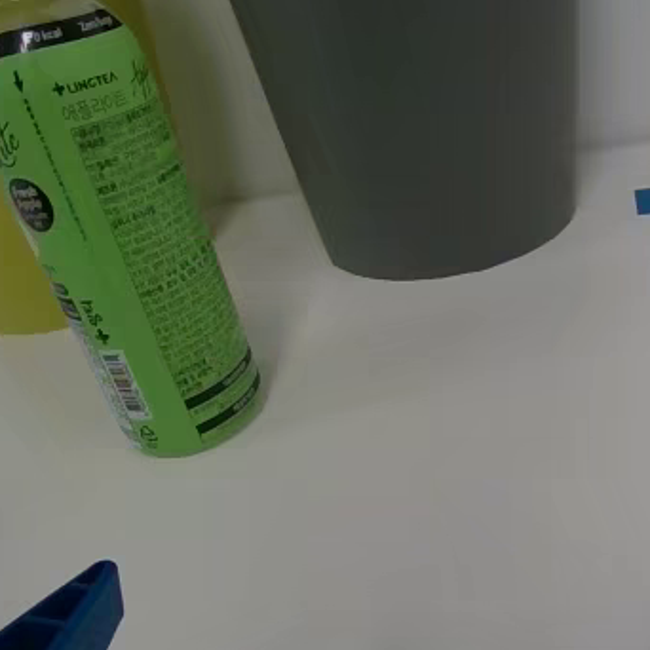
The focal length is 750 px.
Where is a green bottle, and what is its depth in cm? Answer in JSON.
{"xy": [71, 114], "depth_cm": 23.8}
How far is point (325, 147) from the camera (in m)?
0.382
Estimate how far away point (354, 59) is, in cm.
34.4
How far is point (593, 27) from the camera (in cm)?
47.8
